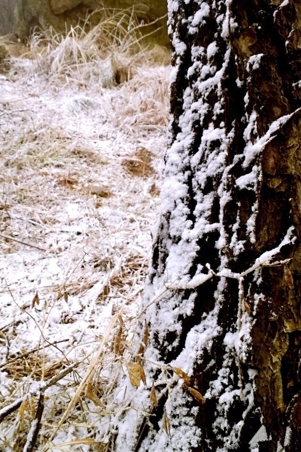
distance camera to the dried leaf located at x=118, y=342 ... 60.6 centimeters
camera-to-brown leaf located at x=166, y=423 distance ... 50.6 centimeters
est. length of the dried leaf located at x=118, y=342 ... 4.8 centimeters
